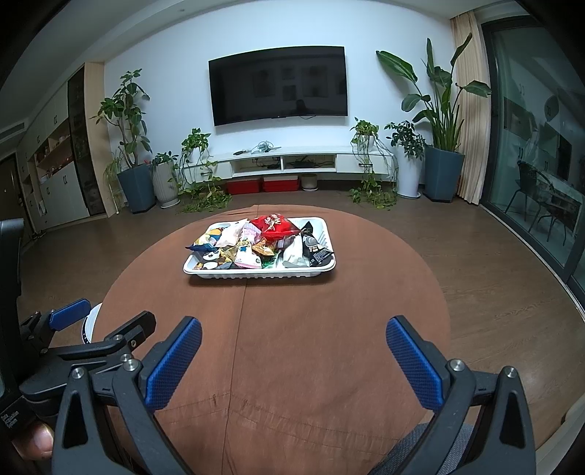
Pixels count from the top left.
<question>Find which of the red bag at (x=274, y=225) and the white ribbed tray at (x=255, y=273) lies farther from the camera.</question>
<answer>red bag</answer>
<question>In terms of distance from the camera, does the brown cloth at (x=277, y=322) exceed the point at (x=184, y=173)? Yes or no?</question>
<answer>no</answer>
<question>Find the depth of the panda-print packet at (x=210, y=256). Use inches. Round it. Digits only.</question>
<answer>16</answer>
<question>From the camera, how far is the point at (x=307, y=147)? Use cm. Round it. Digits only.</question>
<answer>211</answer>
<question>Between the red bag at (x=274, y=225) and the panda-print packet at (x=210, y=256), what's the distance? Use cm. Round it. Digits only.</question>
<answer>14</answer>
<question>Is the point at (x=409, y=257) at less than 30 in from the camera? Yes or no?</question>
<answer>yes</answer>
